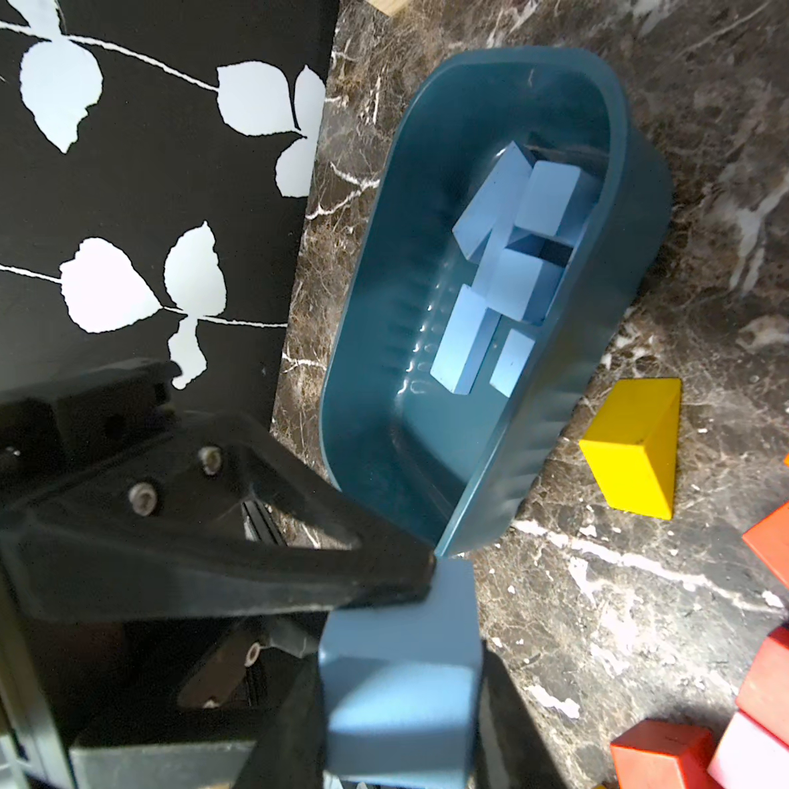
- Say how far the tool tip is from the tray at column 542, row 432. [centimetres]
- approximately 14.8 centimetres
- Depth estimate for the held blue block, please. [centimetres]
- approximately 8.1 centimetres
